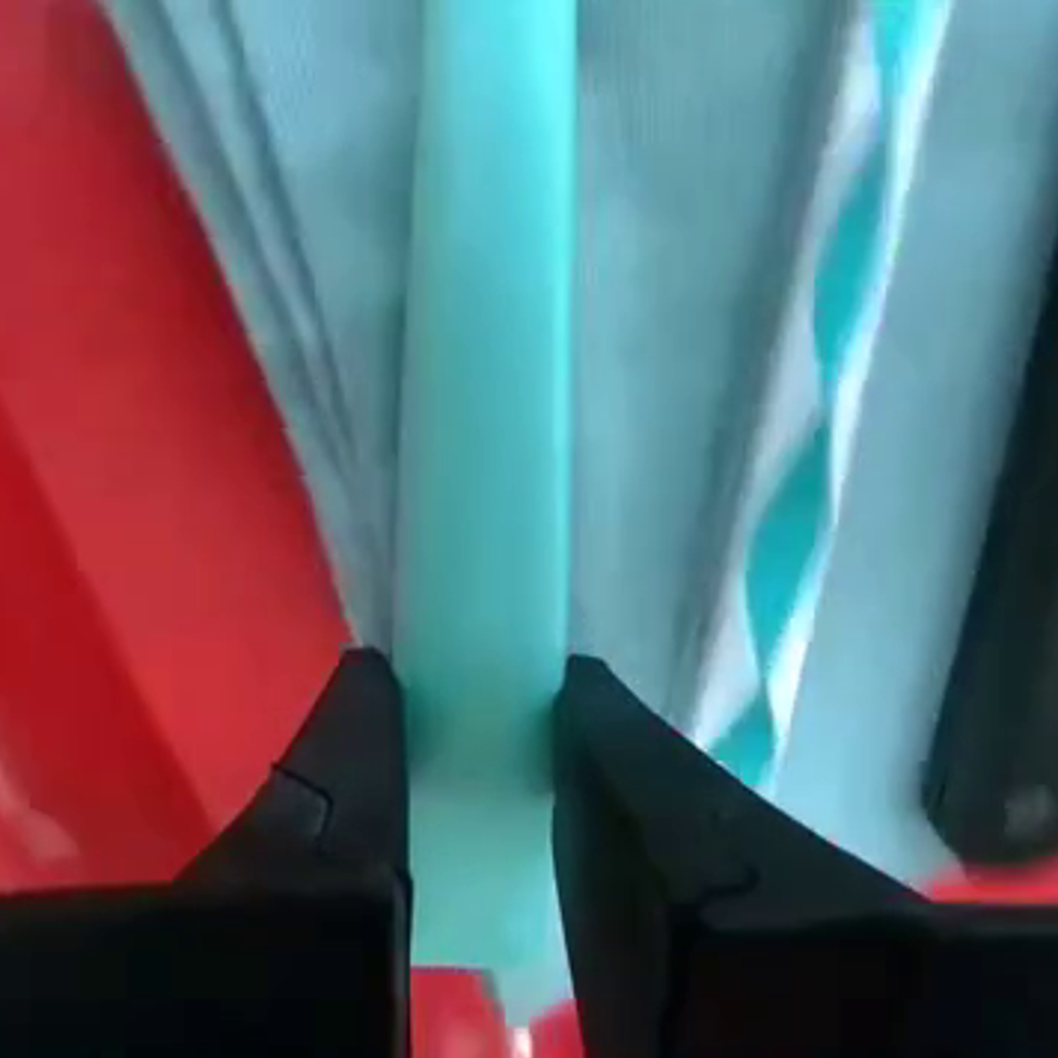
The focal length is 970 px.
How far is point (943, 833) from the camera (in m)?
0.133
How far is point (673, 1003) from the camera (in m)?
0.067
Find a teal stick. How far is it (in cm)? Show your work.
Position in the image: (479, 649)
Opposite edges: (398, 483), (567, 488)
Size in the image = sqrt((567 - 398)**2 + (488 - 483)**2) = 169 px
Physical size ~ 1.7 cm
Distance from the camera = focal length * physical size / size in the image = 970 * 1.7 / 169 = 9.8 cm
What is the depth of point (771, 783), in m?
0.130
